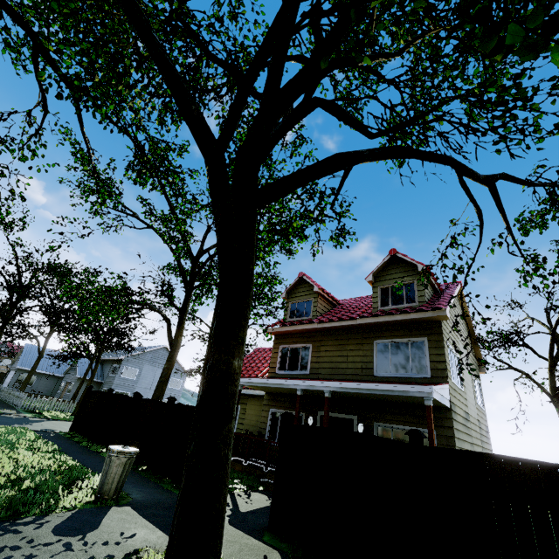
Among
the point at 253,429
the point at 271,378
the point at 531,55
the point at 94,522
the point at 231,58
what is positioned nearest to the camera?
the point at 531,55

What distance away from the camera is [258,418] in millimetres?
14422

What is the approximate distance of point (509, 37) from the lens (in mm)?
1691

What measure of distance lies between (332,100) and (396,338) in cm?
896

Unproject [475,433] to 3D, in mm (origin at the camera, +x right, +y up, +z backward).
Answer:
(7767, -6106, -11070)

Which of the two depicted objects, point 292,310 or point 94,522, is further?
point 292,310

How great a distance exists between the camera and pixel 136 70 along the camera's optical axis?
24.4 ft

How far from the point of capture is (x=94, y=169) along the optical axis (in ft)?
39.9

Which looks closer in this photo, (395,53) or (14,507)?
(395,53)

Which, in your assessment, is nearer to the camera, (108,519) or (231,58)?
(108,519)

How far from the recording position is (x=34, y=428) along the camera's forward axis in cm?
1438

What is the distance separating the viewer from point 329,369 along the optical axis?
1207 cm

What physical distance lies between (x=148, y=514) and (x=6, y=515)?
2.32 metres

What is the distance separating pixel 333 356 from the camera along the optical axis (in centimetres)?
1226

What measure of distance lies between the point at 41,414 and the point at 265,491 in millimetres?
21533

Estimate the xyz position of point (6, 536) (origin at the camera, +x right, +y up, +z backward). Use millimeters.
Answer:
(-4070, -3836, -4168)

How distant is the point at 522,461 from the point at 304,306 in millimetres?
10996

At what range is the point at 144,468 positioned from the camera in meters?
9.19

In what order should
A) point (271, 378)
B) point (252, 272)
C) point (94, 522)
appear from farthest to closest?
point (271, 378) → point (94, 522) → point (252, 272)

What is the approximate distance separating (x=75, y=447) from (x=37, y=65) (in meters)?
13.4

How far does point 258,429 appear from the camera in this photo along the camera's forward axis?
14.1m

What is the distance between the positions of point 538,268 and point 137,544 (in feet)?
38.2

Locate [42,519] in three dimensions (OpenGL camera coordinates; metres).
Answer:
(-4.08, -4.13, -4.81)
